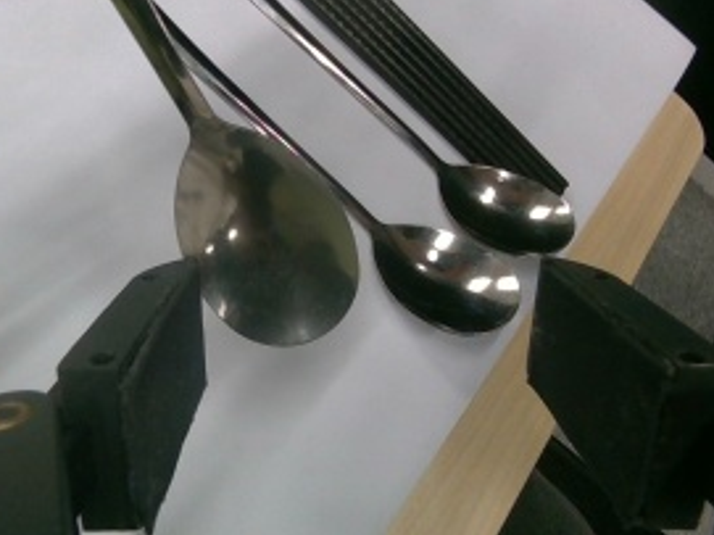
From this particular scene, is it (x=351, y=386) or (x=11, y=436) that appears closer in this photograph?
(x=11, y=436)

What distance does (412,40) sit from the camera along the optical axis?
0.240m

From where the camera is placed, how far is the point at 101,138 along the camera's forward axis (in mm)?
175

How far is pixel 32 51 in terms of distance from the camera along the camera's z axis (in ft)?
0.578

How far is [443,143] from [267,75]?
74mm

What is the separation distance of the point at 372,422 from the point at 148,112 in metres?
0.124

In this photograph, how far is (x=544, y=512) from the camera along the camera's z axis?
31.4 centimetres

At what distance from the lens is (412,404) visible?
18.2 cm

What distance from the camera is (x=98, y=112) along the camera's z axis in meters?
0.178

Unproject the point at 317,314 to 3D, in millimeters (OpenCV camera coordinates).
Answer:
(-10, 11, 138)

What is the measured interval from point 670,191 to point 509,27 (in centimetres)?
12.1

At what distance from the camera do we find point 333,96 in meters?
0.217

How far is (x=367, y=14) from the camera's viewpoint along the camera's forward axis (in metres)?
0.237

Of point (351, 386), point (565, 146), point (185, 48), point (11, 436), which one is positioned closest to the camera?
point (11, 436)

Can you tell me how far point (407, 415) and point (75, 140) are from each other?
13.4cm

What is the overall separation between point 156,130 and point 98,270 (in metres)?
0.052

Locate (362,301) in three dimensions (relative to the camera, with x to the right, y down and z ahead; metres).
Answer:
(0.001, 0.011, 0.189)

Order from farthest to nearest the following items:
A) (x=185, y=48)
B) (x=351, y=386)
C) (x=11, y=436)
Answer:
(x=185, y=48) → (x=351, y=386) → (x=11, y=436)

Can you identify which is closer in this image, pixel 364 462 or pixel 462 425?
pixel 364 462

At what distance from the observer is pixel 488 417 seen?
211 mm

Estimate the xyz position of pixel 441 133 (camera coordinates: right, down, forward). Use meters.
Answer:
(0.033, -0.054, 0.230)

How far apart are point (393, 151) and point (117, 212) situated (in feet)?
0.339

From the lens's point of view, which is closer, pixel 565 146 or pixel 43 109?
pixel 43 109
